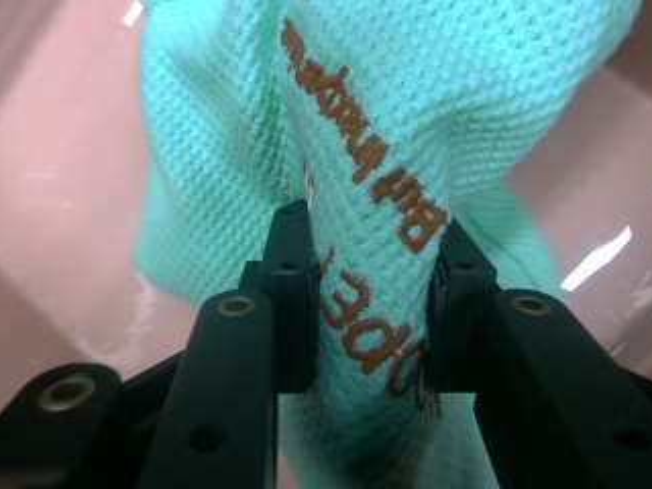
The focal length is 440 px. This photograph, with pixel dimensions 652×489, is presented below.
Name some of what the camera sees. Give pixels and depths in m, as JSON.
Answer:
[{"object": "cloth", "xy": [375, 153], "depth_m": 0.072}]

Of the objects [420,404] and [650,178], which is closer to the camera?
[420,404]

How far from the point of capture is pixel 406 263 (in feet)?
0.248

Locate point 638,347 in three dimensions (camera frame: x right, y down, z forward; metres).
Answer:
(0.088, 0.029, 0.123)

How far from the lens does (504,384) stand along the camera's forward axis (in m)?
0.067

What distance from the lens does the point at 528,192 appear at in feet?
0.399

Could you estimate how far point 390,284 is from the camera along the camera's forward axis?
0.076 m

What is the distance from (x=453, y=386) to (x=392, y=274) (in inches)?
1.02

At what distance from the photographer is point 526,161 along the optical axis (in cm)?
12.5

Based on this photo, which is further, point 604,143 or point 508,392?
point 604,143

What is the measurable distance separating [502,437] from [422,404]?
1.7 cm

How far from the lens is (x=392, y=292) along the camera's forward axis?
76 mm

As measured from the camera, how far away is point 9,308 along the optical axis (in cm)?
15.5

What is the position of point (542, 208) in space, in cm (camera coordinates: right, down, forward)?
(6.0, -1.0, 12.2)

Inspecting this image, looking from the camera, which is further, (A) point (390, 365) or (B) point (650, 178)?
(B) point (650, 178)

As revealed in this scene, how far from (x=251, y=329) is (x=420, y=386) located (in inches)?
1.35

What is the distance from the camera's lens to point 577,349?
0.210ft

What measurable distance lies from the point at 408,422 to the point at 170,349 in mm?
100
